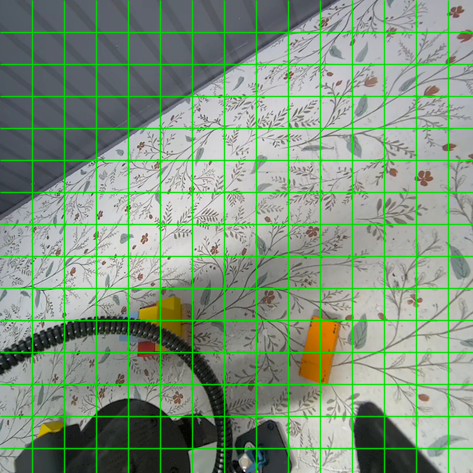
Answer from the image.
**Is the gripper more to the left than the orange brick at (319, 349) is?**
Yes.

